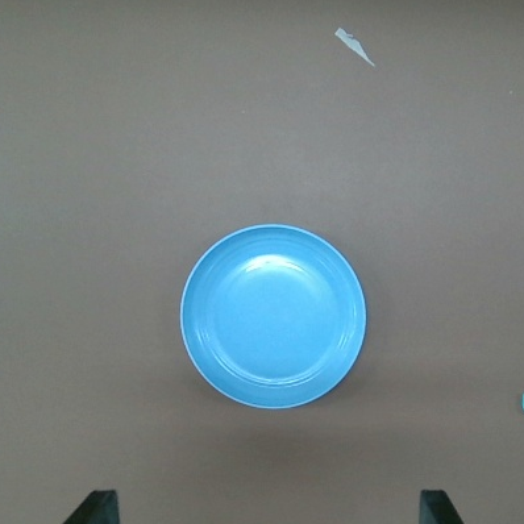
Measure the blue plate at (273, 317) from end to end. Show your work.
Actual size ~ 19.8 cm
Edge pixels: (181, 316), (366, 316)
Size in the image = 366 - 181 = 185 px
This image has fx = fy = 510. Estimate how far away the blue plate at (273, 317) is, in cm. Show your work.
Distance = focal length * actual size / size in the image = 510 * 19.8 / 185 = 54.6 cm
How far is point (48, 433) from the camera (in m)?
0.586
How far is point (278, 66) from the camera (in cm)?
53.8
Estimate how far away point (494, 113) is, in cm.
53.8
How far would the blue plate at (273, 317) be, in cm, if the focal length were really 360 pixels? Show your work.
Distance = focal length * actual size / size in the image = 360 * 19.8 / 185 = 38.5 cm
